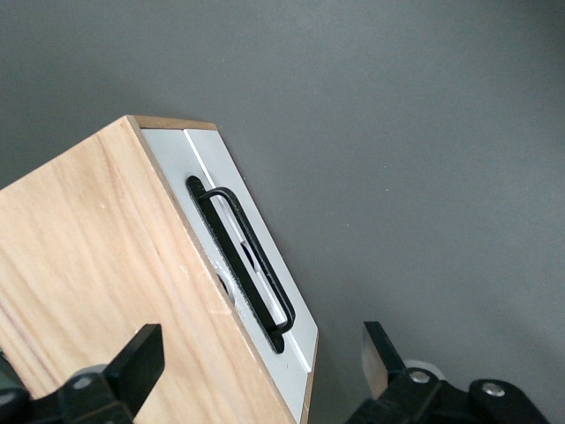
Before I go further, how long is the handle in meters?
0.168

Is the handle more than 0.02 m in width? Return a boolean.
True

What distance is the handle from the camera at in meters?
0.363

